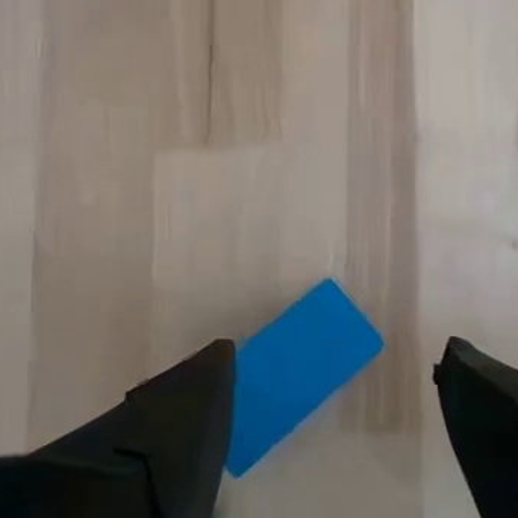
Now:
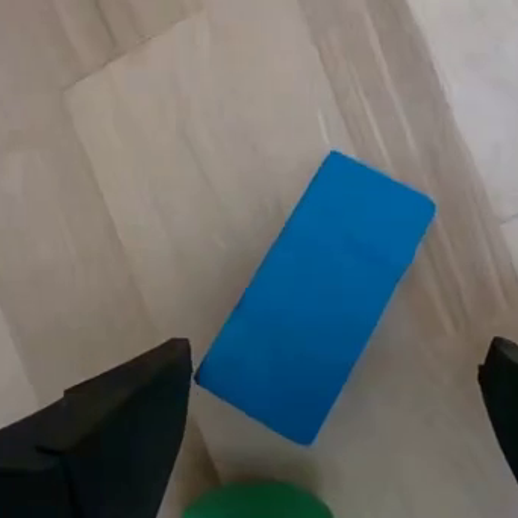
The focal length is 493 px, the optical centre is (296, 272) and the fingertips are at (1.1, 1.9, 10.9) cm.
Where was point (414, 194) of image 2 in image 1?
[371, 331]
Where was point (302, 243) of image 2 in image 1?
[285, 335]
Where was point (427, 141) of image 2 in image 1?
[396, 297]
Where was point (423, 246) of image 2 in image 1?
[365, 369]
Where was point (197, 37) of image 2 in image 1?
[269, 158]
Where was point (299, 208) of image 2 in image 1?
[291, 309]
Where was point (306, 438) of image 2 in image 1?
[237, 472]
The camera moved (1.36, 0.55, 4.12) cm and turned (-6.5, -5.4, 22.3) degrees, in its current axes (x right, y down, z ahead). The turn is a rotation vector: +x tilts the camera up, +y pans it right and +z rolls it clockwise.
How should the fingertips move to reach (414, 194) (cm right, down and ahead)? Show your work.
Match in image 1: (371, 331)
Lens distortion: small
Corrected for the turn = (371, 331) rotated by (6.5, 5.4, -22.3) degrees = (424, 234)
Disparity in y = 234 − 194 = 40 px
Pixels from centre = 234 − 272 = -38 px
Depth = (focal length × move down − pixels from centre × move ahead) / disparity = (493 × 0.55 − (-38) × 4.12) / 40 = (271.15 − (-156.56)) / 40 = 427.71 / 40 = 10.7 cm
Right of the camera = (x − centre x) × depth / focal length = (414 − 296) × 10.7 / 493 = 2.6 cm
Down from the camera = (y − centre y) × depth / focal length = (194 − 272) × 10.7 / 493 = -1.7 cm
Offset = (right, down, depth) − fingertips = (2.6, -1.7, 10.7) − (1.1, 1.9, 10.9) = (1.5, -3.6, -0.2) cm
Between the fingers? no
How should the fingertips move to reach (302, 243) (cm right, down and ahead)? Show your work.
Match in image 1: (285, 335)
Lens distortion: small
Corrected for the turn = (285, 335) rotated by (6.5, 5.4, -22.3) degrees = (344, 271)
Disparity in x = 344 − 302 = 42 px
Pixels from centre = 344 − 296 = 48 px
Depth = (focal length × move right − pixels from centre × move ahead) / disparity = (493 × 1.36 − 48 × 4.12) / 42 = (670.48 − 197.76) / 42 = 472.72 / 42 = 11.3 cm
Right of the camera = (x − centre x) × depth / focal length = (302 − 296) × 11.3 / 493 = 0.1 cm
Down from the camera = (y − centre y) × depth / focal length = (243 − 272) × 11.3 / 493 = -0.7 cm
Offset = (right, down, depth) − fingertips = (0.1, -0.7, 11.3) − (1.1, 1.9, 10.9) = (-1.0, -2.6, 0.4) cm
Between the fingers? no
